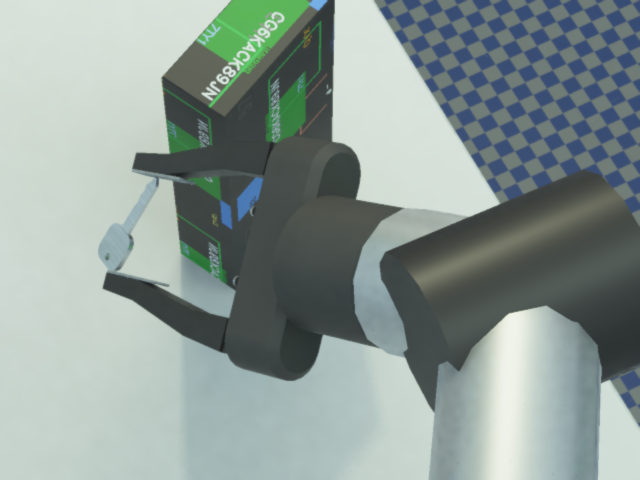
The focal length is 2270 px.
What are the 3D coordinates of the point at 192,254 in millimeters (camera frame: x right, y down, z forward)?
(-73, 8, 1293)

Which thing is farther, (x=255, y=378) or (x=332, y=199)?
(x=255, y=378)

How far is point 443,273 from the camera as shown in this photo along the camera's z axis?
2.992 ft

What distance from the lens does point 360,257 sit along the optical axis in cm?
98.1

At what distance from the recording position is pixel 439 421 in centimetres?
89.9

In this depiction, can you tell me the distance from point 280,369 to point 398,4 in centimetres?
117.1

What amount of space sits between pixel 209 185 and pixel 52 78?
0.202 m

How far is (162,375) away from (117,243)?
13.8 cm

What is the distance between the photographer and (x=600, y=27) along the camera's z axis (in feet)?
7.094

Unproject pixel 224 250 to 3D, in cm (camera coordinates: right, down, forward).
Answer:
(-5.3, 0.6, 125.6)

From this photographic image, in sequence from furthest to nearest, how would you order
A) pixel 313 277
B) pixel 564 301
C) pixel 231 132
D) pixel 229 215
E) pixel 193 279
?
1. pixel 193 279
2. pixel 229 215
3. pixel 231 132
4. pixel 313 277
5. pixel 564 301

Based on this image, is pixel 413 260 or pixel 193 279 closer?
pixel 413 260

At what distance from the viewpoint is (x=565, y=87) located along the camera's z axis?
2.132 m

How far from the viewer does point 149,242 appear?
130.8 cm

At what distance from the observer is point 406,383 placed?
4.163 ft

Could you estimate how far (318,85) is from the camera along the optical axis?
1211 mm

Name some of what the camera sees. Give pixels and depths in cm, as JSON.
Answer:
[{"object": "box", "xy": [245, 98], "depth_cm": 112.7}]

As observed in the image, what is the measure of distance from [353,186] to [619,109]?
3.622 feet
